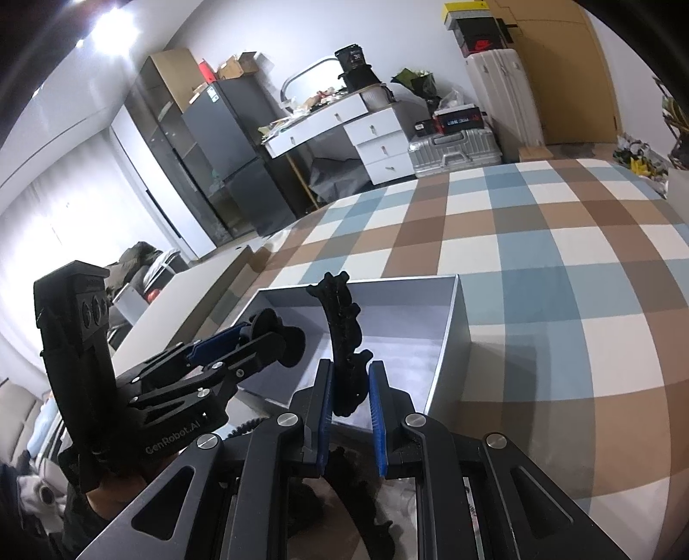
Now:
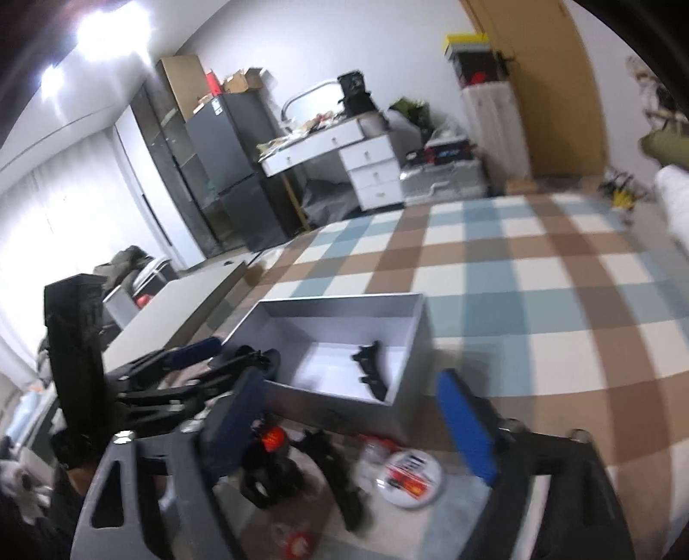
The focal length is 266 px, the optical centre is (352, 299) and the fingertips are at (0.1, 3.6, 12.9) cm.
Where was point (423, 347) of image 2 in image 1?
[458, 339]
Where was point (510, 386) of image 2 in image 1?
[560, 387]
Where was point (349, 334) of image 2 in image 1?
[371, 324]
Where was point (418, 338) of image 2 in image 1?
[453, 328]
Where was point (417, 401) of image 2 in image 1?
[452, 409]
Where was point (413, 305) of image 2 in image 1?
[447, 289]
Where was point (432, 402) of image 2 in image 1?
[467, 410]
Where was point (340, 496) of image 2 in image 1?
[366, 529]
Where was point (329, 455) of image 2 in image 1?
[353, 480]
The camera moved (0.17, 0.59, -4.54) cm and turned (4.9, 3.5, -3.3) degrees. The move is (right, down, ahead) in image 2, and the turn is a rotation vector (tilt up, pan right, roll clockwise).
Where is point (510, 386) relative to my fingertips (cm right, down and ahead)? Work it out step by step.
In image 1: (560, 387)
Lens distortion: too large to triangulate
Estimated depth ≈ 17.2 cm
Right of the camera ≈ 12.2 cm
Down from the camera ≈ 6.8 cm
Offset = (right, down, depth) - fingertips = (12.2, 6.8, 17.2) - (0.1, 3.6, 12.9) = (12.1, 3.2, 4.3) cm
Between the fingers? no
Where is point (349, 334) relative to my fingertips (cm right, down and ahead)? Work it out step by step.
In image 1: (371, 324)
Lens distortion: small
Corrected for the turn = (371, 324) rotated by (-4.9, -3.5, 3.3) degrees = (353, 348)
Disparity in y = 348 - 334 = 14 px
Pixels from centre = 348 - 299 = 49 px
Depth = (focal length · move down - pixels from centre · move ahead) / disparity = (266 · 0.59 - 49 · (-4.54)) / 14 = (156.94 - (-222.46)) / 14 = 379.4 / 14 = 27.1 cm
Right of the camera = (x - centre x) · depth / focal length = (349 - 352) · 27.1 / 266 = -0.3 cm
Down from the camera = (y - centre y) · depth / focal length = (334 - 299) · 27.1 / 266 = 3.6 cm
Offset = (right, down, depth) - fingertips = (-0.3, 3.6, 27.1) - (0.1, 3.6, 12.9) = (-0.4, 0.0, 14.2) cm
Between the fingers? no
